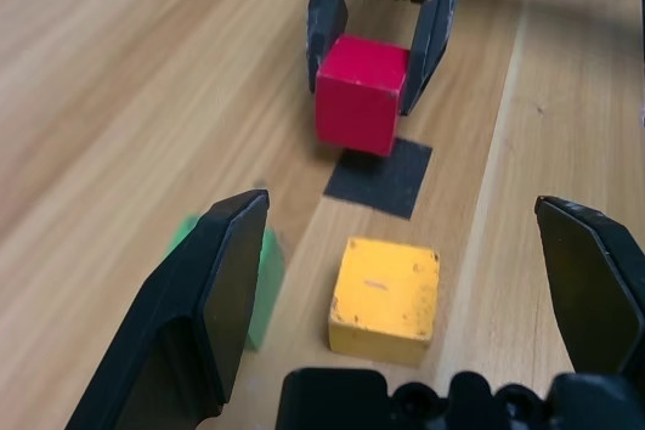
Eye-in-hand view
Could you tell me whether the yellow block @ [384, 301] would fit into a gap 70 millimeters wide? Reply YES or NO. YES.
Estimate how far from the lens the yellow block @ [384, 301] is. 0.184 meters.
